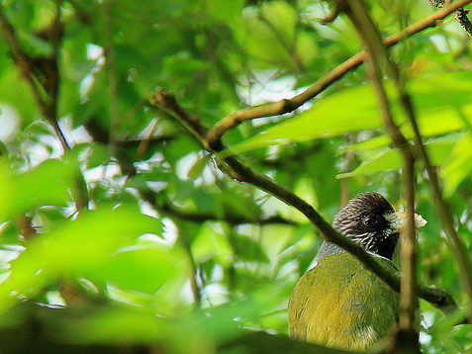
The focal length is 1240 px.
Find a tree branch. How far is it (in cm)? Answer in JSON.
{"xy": [296, 204], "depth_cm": 70.7}
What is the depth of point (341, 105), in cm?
65.1
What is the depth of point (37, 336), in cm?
59.8
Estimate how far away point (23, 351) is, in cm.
60.3
